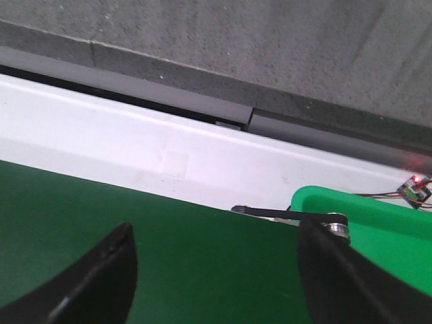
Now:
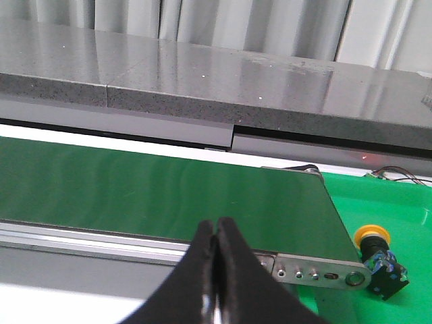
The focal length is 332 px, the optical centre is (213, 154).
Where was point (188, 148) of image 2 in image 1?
[195, 123]
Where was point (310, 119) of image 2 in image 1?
[355, 115]
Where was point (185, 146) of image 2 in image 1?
[192, 116]
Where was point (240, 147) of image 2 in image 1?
[260, 126]
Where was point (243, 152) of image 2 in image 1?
[263, 132]
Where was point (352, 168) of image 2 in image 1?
[389, 167]
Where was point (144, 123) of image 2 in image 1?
[142, 88]
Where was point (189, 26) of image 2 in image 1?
out of view
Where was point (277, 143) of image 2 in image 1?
[305, 129]
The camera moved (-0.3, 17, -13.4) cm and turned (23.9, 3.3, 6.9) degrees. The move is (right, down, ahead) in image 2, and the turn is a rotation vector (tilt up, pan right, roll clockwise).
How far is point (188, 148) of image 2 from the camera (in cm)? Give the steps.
Match in image 1: (195, 123)
Lens distortion: small
Without the rotation = (195, 123) rotated by (-23.9, -3.3, -6.9) degrees = (179, 269)
Parallax in y = 269 - 148 = 121 px
Pixels from centre = 269 - 154 = 115 px
Depth = (focal length × move down - pixels from centre × move ahead) / parallax = (332 × 17 - 115 × (-13.4)) / 121 = (5644 - (-1541)) / 121 = 7185 / 121 = 59.4 cm
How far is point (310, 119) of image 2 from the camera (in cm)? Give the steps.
Match in image 1: (355, 115)
Lens distortion: small
Without the rotation = (355, 115) rotated by (-23.9, -3.3, -6.9) degrees = (339, 239)
Parallax in y = 239 - 119 = 120 px
Pixels from centre = 239 - 154 = 85 px
Depth = (focal length × move down - pixels from centre × move ahead) / parallax = (332 × 17 - 85 × (-13.4)) / 120 = (5644 - (-1139)) / 120 = 6783 / 120 = 56.5 cm
